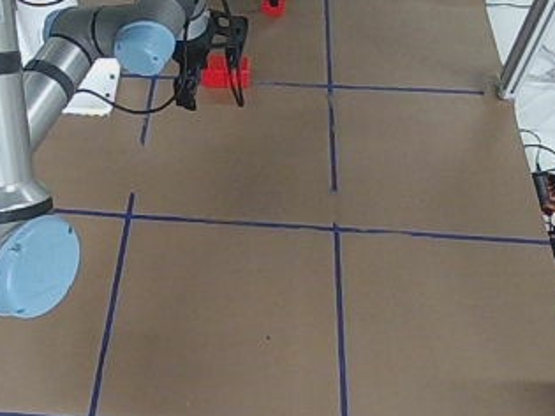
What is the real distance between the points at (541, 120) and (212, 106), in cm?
79.8
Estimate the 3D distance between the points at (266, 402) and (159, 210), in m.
0.431
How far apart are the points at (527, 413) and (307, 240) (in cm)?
46.5
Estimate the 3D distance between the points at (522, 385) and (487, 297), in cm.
16.5
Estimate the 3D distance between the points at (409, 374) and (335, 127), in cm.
56.9
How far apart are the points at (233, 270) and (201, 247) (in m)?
0.078
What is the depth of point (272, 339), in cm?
110.7
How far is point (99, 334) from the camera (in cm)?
111.3
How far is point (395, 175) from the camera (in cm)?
132.0
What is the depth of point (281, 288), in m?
1.164
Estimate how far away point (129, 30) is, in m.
0.881
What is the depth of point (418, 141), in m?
1.367
